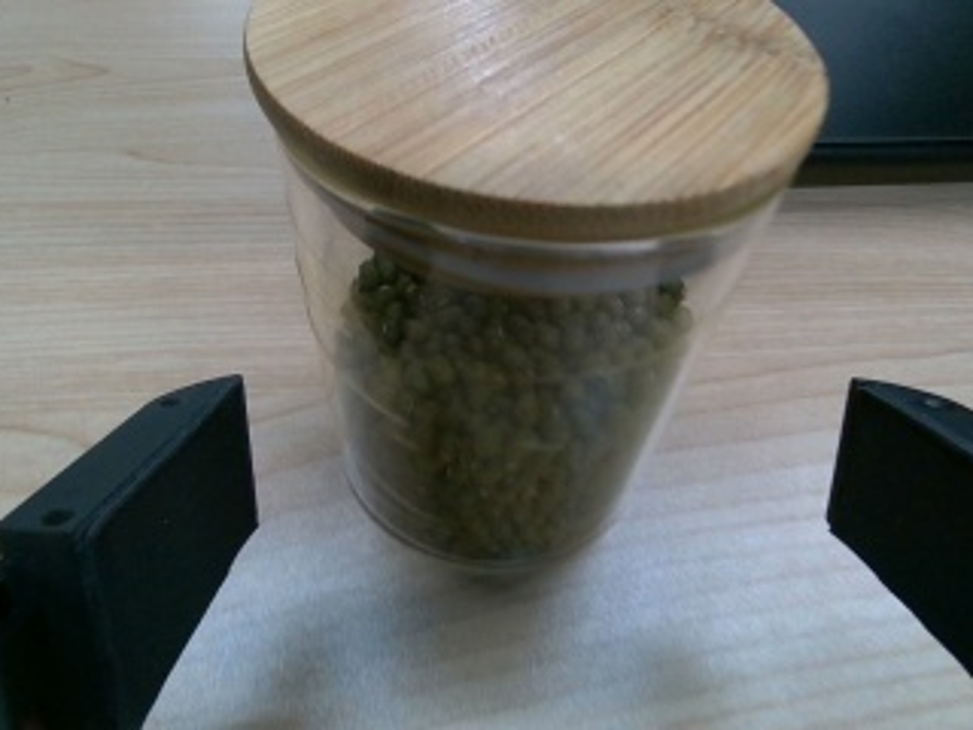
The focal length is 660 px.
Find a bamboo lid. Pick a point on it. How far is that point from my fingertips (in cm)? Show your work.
Where the fingertips would meet: pixel (540, 403), depth ≈ 11.2 cm
Bamboo lid: pixel (564, 120), depth ≈ 6.5 cm
Forward = object depth - fingertip depth = 6.5 - 11.2 = -4.7 cm
Right of the fingertips ≈ -0.2 cm
Down from the fingertips ≈ -3.1 cm
Straight-line distance = √(forward² + right² + down²) = √((-4.7)² + (-0.2)² + (-3.1)²) = 5.6 cm
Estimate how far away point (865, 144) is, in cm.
19.5
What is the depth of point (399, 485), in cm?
10.9
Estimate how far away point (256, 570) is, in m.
0.122
